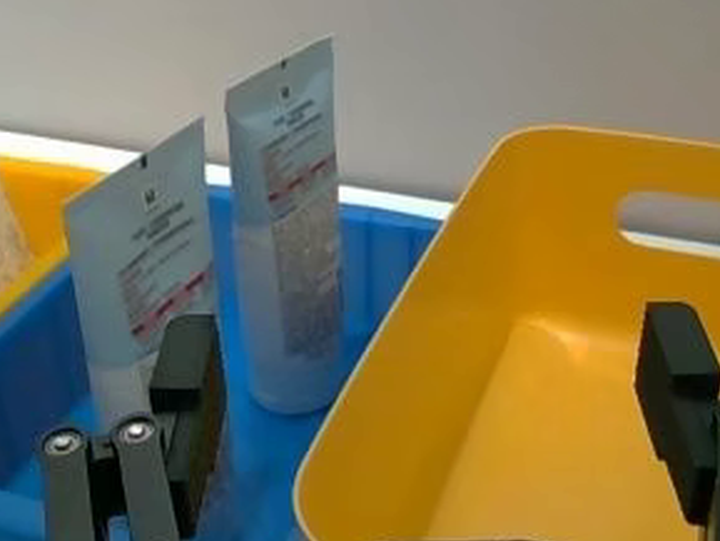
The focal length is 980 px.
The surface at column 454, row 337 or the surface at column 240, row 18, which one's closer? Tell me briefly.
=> Going with the surface at column 454, row 337.
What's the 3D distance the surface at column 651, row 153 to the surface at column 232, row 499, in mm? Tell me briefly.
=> About 229mm apart.
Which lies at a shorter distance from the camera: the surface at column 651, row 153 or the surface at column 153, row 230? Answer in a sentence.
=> The surface at column 153, row 230 is closest.
